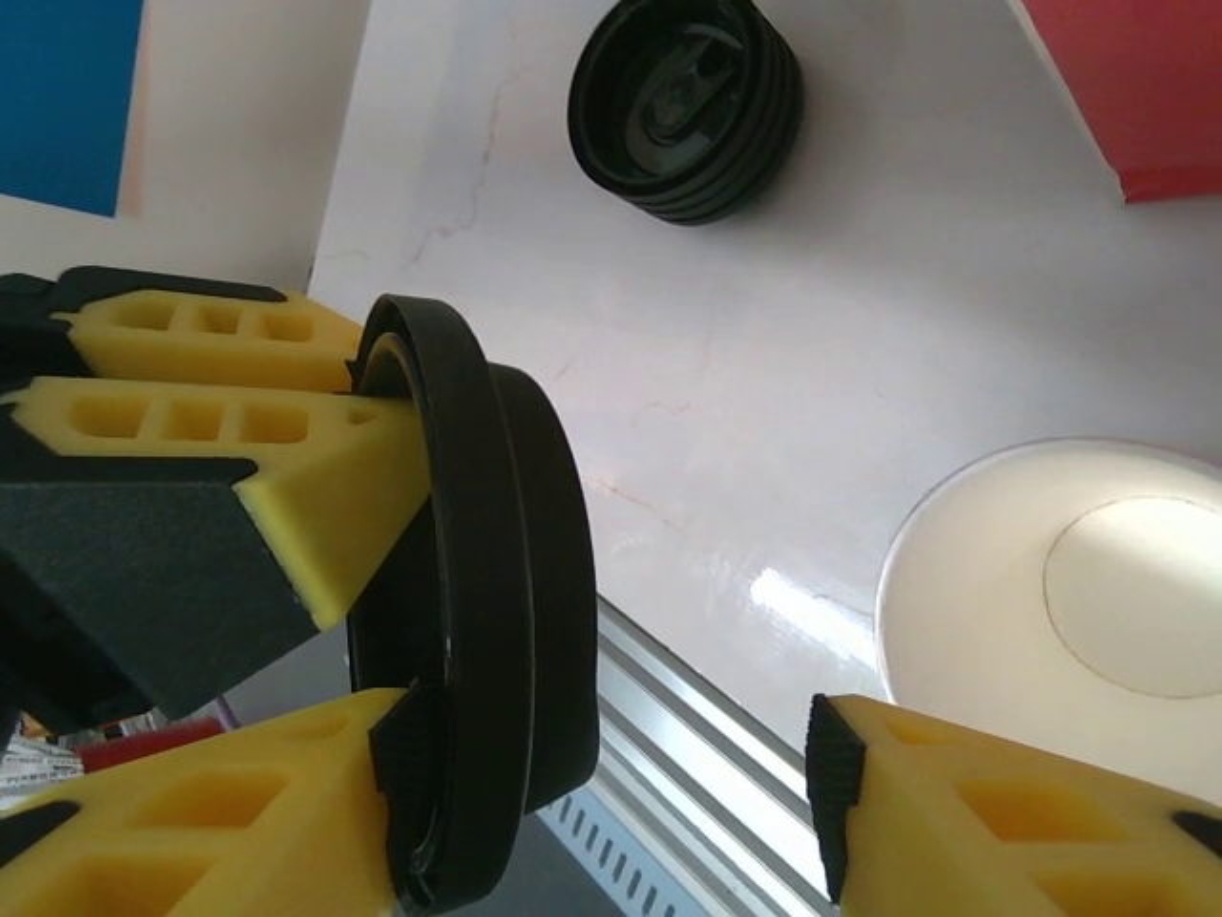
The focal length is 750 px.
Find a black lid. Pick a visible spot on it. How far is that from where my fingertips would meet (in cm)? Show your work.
Where the fingertips would meet: pixel (618, 726), depth ≈ 9.4 cm
Black lid: pixel (684, 100), depth ≈ 31.1 cm
Forward = object depth − fingertip depth = 31.1 − 9.4 = 21.7 cm
Right of the fingertips ≈ 3.1 cm
Down from the fingertips ≈ -18.3 cm
Distance = √(forward² + right² + down²) = √(21.7² + 3.1² + (-18.3)²) = 28.6 cm
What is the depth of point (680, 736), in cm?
35.7
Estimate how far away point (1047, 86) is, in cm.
25.5
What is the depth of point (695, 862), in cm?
34.9
